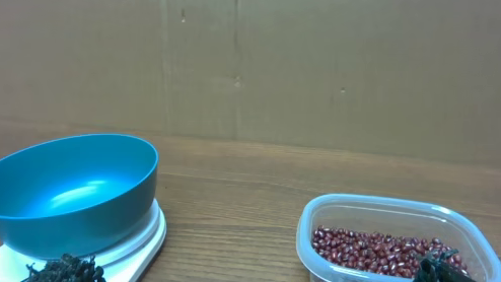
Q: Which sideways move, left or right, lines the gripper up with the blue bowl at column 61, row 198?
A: Left
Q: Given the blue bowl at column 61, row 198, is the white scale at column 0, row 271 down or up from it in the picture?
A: Down
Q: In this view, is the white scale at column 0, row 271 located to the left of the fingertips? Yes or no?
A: Yes
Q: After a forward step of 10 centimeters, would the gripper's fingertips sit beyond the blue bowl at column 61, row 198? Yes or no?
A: No
